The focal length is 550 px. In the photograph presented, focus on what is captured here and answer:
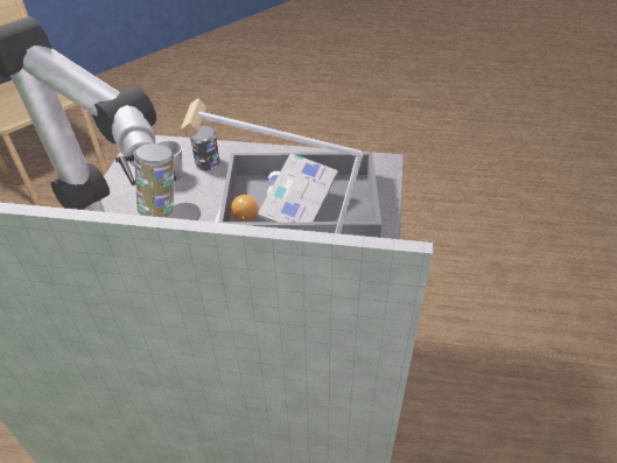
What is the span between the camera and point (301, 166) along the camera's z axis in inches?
58.99

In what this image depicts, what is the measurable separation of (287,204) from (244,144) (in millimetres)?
380

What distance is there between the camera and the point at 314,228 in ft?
4.46

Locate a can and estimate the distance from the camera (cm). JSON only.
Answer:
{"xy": [205, 148], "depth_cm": 158.3}

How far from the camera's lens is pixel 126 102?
3.747 ft

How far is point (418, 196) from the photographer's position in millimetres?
2847

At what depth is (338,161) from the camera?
5.172 feet

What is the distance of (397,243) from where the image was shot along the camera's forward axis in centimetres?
72.4

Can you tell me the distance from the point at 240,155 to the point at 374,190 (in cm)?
39.8

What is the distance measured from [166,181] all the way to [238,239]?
0.29 m

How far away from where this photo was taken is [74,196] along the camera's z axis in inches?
50.25

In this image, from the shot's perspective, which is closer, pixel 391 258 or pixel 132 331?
pixel 391 258

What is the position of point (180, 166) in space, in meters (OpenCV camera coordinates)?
(-0.363, -0.185, 1.581)

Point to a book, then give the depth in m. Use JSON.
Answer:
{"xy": [298, 191], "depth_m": 1.464}

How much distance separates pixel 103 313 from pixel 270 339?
278 mm

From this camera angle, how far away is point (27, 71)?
111.4cm

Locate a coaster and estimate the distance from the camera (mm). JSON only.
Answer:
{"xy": [186, 211], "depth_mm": 1502}

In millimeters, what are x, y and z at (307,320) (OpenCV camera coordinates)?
(-2, 135, 845)

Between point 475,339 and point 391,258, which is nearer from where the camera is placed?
point 391,258
